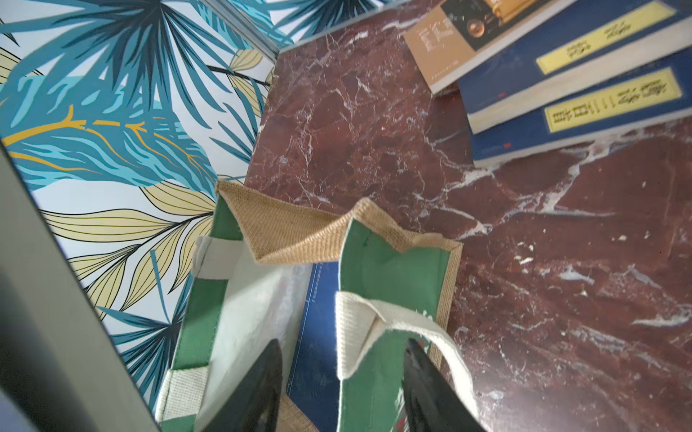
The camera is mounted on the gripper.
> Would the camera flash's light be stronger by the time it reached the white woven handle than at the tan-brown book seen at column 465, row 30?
yes
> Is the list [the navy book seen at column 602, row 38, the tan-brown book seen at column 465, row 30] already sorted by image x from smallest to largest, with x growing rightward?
no
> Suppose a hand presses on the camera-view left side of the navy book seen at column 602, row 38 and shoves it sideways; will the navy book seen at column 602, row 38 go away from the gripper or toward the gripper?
away from the gripper
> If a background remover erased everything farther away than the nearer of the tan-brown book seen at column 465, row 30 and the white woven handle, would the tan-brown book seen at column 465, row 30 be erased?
yes
